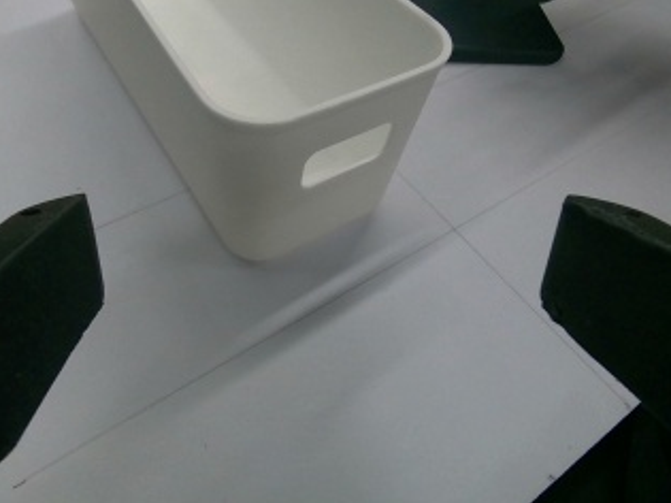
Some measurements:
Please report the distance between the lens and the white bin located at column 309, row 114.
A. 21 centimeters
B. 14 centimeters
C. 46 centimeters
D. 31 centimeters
B.
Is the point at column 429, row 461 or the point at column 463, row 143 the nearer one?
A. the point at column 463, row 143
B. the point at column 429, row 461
B.
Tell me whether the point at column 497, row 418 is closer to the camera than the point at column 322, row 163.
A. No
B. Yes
B.
